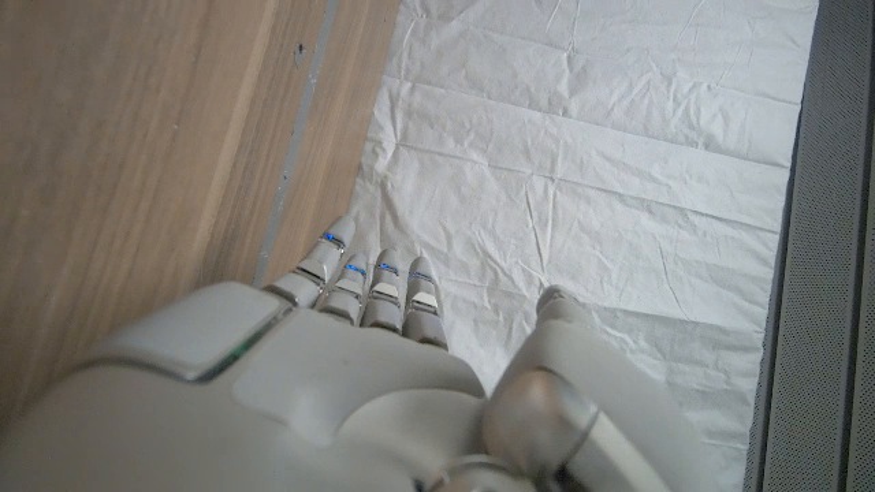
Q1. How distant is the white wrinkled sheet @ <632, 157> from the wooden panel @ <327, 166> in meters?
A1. 0.556m

